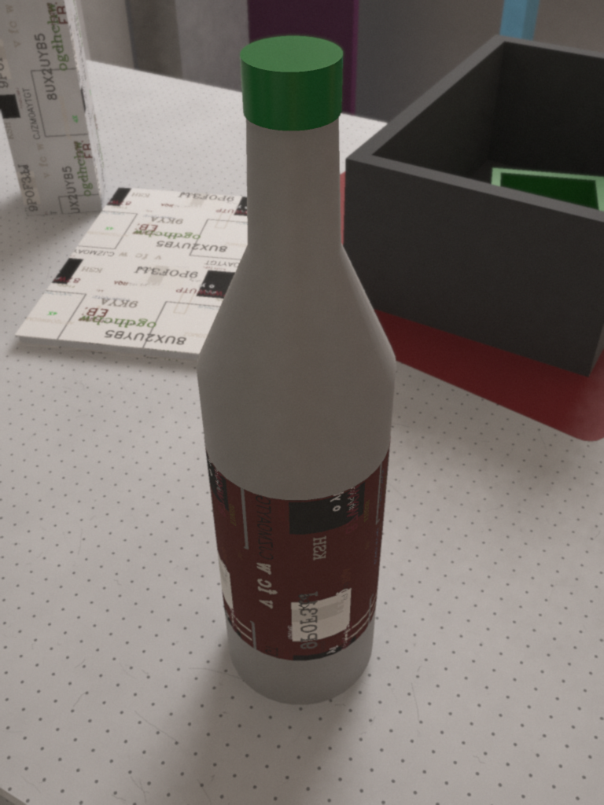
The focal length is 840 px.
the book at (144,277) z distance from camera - 69 centimetres
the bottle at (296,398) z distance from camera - 29 centimetres
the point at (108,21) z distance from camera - 191 centimetres
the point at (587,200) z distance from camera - 73 centimetres
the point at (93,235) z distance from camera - 74 centimetres
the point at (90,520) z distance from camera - 51 centimetres
